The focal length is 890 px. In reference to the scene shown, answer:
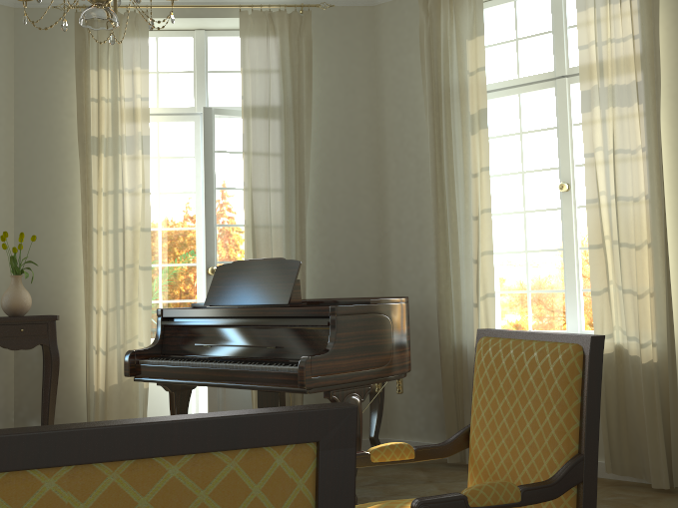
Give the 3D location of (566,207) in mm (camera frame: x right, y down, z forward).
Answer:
(1594, -330, 6192)

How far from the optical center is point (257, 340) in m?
5.00

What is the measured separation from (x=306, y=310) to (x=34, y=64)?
3451 mm

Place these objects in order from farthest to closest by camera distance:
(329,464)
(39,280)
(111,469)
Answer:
1. (39,280)
2. (329,464)
3. (111,469)

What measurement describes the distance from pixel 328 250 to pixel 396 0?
2017mm

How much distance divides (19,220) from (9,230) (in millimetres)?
104

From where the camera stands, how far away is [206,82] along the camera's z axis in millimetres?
7164

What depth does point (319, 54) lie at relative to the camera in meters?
6.93

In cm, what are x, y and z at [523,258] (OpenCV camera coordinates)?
(134, 4, 645)

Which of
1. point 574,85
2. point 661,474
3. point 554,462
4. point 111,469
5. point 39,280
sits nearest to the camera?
point 111,469

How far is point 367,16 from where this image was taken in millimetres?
6975

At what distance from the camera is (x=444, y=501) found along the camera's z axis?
227cm

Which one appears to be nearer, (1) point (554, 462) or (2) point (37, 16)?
(1) point (554, 462)

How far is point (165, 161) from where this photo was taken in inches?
281

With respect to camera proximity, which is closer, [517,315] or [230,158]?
[517,315]

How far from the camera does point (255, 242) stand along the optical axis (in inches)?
259

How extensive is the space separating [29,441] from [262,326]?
4.02m

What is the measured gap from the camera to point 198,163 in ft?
23.4

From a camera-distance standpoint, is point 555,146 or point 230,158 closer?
point 555,146

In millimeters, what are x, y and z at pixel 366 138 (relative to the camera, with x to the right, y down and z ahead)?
(220, -911, 6933)

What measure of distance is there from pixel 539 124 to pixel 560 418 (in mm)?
4193

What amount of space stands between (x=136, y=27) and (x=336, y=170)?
1.87 m

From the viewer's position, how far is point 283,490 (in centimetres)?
110
